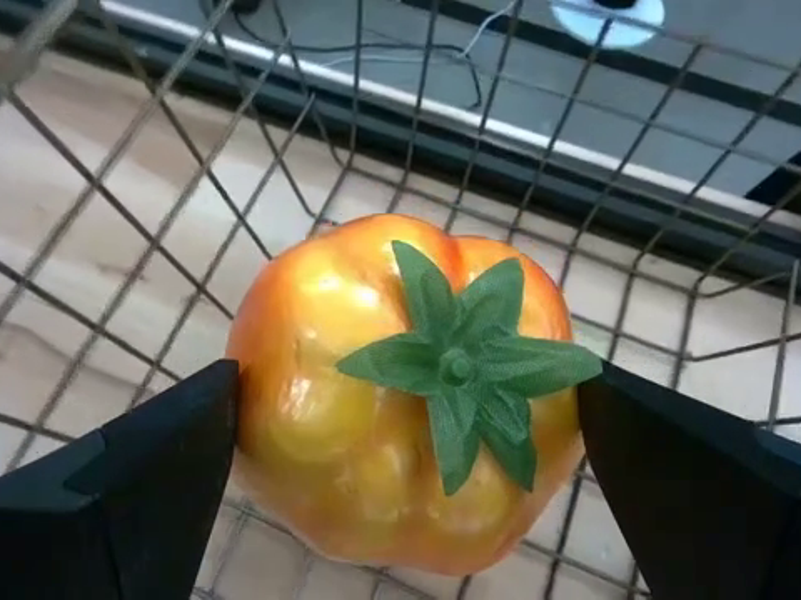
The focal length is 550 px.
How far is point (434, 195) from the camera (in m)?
0.238
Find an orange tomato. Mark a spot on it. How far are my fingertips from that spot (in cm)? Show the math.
Where the fingertips would meet: pixel (424, 391), depth: about 10.9 cm
Orange tomato: pixel (341, 467), depth: about 9.7 cm
Ahead = object depth - fingertip depth = 9.7 - 10.9 = -1.2 cm
Right of the fingertips: about -1.6 cm
Down from the fingertips: about 1.1 cm
Total distance = sqrt(ahead^2 + right^2 + down^2) = sqrt((-1.2)^2 + (-1.6)^2 + 1.1^2) = 2.3 cm
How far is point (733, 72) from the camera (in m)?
1.331
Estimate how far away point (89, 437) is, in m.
0.072
